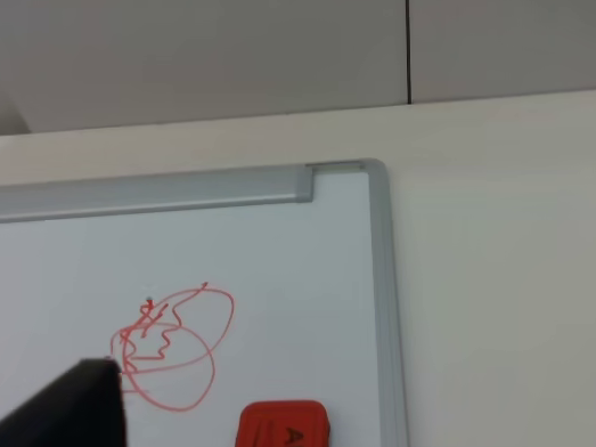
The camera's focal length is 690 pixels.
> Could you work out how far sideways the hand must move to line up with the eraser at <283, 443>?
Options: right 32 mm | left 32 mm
left 32 mm
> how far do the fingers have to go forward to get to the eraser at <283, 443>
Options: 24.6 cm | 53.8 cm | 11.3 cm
24.6 cm
